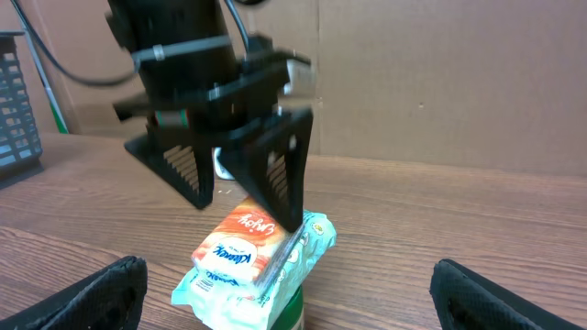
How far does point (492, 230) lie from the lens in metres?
0.394

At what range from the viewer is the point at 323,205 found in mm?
471

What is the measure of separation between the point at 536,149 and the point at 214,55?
0.588 metres

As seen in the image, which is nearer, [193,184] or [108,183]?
[193,184]

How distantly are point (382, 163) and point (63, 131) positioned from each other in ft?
3.437

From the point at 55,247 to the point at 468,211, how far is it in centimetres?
58.9

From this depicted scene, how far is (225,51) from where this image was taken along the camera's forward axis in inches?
6.58

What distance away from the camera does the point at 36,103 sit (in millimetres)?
995

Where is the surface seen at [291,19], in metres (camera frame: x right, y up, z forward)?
(0.001, 0.276, 0.569)

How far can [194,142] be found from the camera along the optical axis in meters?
0.163

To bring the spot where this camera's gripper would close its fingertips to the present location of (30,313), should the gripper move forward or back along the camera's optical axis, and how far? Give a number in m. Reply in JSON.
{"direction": "back", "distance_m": 0.036}

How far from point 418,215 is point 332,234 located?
0.780 ft

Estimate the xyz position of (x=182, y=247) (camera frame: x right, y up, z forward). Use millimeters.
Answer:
(-143, -112, 395)

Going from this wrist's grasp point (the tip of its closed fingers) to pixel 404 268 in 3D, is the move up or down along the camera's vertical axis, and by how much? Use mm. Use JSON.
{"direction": "down", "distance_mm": 86}

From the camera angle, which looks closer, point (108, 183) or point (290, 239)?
point (290, 239)

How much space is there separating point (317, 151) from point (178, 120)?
514mm

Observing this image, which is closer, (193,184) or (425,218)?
(193,184)

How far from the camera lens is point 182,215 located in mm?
464

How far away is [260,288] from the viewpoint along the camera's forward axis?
0.571ft

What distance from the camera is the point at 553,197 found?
45.6cm

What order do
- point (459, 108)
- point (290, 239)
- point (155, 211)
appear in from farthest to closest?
1. point (459, 108)
2. point (155, 211)
3. point (290, 239)

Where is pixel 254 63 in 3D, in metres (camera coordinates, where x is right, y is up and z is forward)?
(-0.023, 0.063, 0.189)

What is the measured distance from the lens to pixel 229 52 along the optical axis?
0.562 feet

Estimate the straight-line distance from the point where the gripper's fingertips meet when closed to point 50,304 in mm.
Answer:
60

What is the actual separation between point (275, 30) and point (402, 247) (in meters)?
0.459

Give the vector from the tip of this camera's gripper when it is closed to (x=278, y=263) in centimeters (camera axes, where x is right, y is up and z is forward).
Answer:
(-0.8, -2.9, 9.6)

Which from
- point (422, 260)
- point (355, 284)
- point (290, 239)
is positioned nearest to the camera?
point (290, 239)
